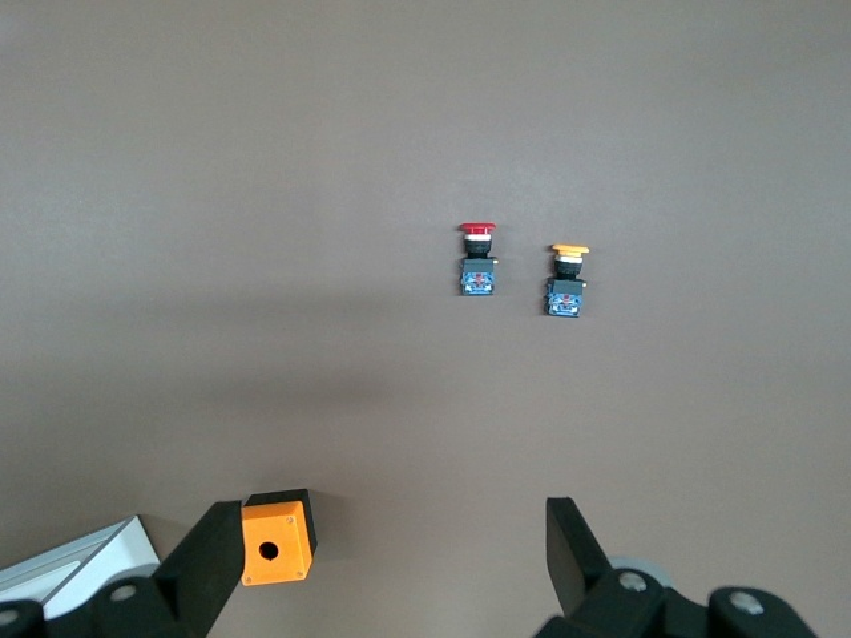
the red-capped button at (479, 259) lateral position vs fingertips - Right 2.7 inches
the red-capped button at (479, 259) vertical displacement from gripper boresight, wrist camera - Up 3.1 inches
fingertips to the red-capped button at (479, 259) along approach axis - 15.8 inches
